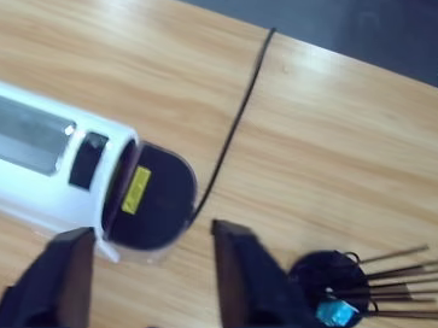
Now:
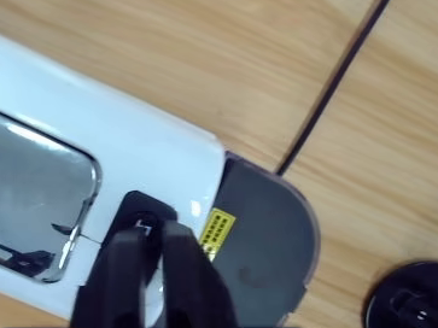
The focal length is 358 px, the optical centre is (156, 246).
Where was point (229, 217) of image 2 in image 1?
[147, 171]
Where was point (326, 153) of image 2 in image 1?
[231, 186]
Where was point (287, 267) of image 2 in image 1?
[180, 194]
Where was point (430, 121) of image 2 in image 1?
[293, 162]
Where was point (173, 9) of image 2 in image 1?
[127, 117]
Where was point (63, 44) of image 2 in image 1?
hidden
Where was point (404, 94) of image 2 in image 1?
[272, 149]
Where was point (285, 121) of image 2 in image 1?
[202, 170]
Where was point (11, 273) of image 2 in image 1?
[36, 171]
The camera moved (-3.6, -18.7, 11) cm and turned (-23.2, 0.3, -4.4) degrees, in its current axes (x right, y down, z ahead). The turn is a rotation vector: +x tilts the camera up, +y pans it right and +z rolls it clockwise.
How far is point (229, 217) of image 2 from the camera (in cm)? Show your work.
Same point in image 1: (147, 171)
Lens distortion: small
Corrected for the turn = (147, 171) rotated by (23.2, -0.3, 4.4) degrees = (156, -6)
Disparity in y = -6 - 217 = -223 px
Pixels from centre = -6 - 246 = -252 px
Depth = (focal length * move down - pixels from centre * move ahead) / disparity = (358 * (-18.7) - (-252) * 11) / (-223) = (-6694.6 - (-2772)) / (-223) = -3922.6 / (-223) = 17.6 cm
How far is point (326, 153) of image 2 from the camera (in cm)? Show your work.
Same point in image 1: (231, 186)
Lens distortion: small
Corrected for the turn = (231, 186) rotated by (23.2, -0.3, 4.4) degrees = (253, 24)
Disparity in y = 24 - 153 = -129 px
Pixels from centre = 24 - 246 = -222 px
Depth = (focal length * move down - pixels from centre * move ahead) / disparity = (358 * (-18.7) - (-222) * 11) / (-129) = (-6694.6 - (-2442)) / (-129) = -4252.6 / (-129) = 33.0 cm
